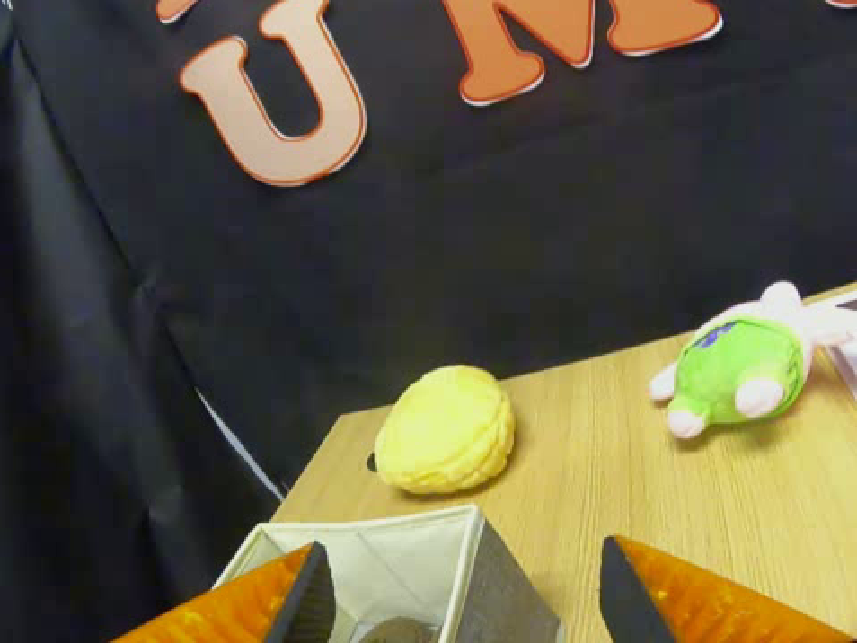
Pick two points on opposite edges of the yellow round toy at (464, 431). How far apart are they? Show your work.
Physical span ~ 14.0 cm
Endpoints: (379, 431), (516, 431)
Span in the image = 516 - 379 = 137 px
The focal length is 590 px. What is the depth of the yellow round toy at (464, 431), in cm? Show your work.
Distance from the camera = focal length * physical span / span in the image = 590 * 14.0 / 137 = 60.3 cm
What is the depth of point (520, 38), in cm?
67.6
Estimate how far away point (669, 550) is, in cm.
40.7
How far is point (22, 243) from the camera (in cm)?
80.3
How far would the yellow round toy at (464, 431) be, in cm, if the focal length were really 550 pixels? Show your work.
Distance from the camera = focal length * physical span / span in the image = 550 * 14.0 / 137 = 56.2 cm
